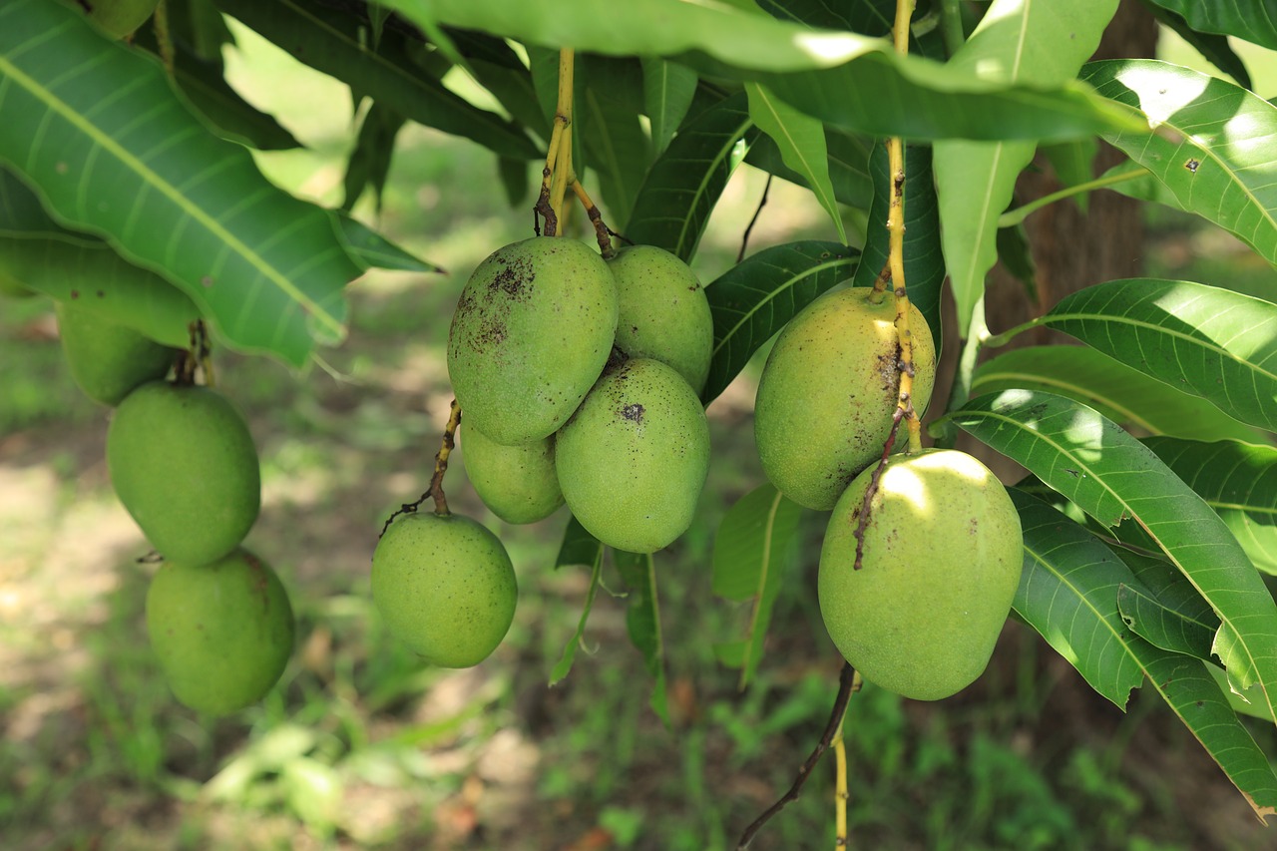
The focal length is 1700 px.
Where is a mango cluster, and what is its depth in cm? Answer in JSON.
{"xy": [557, 428], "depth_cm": 71.4}
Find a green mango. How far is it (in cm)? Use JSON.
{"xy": [922, 573], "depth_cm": 65.3}
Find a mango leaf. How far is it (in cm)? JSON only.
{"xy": [1108, 390], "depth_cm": 84.6}
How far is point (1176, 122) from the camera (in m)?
0.712
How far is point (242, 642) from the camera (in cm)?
93.6
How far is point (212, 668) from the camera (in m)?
0.934
